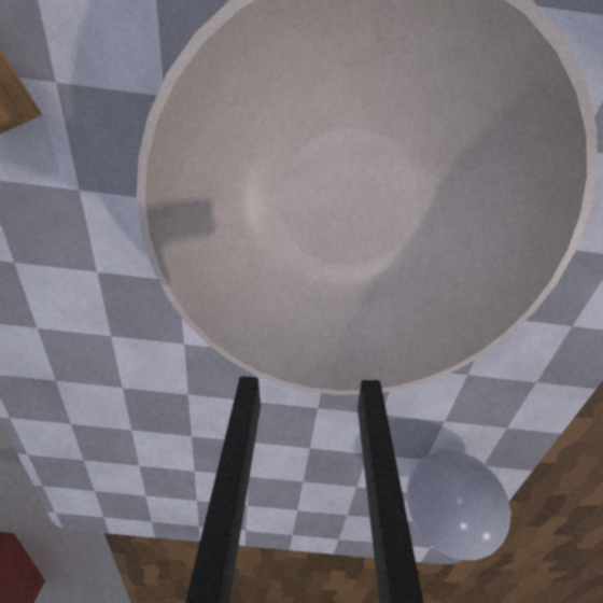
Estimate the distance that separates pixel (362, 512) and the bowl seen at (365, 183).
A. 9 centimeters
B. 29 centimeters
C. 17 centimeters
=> B.
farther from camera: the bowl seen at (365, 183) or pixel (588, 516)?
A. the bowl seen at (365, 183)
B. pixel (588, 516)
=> B.
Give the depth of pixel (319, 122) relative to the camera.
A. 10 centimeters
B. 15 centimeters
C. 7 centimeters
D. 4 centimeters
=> B.
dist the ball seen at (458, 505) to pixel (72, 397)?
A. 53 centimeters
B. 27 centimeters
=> B.
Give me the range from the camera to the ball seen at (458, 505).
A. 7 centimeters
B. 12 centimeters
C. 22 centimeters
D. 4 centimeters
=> C.
